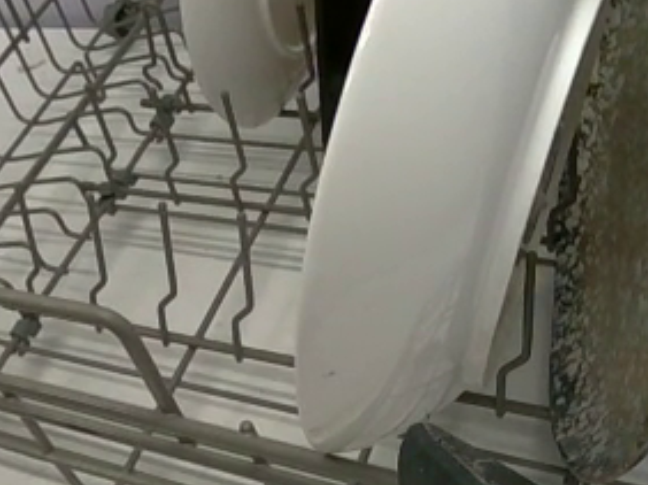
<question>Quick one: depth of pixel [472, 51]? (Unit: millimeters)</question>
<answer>194</answer>
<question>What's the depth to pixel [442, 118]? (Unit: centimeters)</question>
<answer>19.2</answer>
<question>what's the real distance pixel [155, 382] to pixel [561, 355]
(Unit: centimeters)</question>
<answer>21.1</answer>
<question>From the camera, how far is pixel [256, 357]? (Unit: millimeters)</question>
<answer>481</answer>
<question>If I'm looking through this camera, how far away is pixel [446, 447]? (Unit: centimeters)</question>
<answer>13.3</answer>
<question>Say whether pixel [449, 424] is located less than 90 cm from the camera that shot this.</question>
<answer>yes</answer>
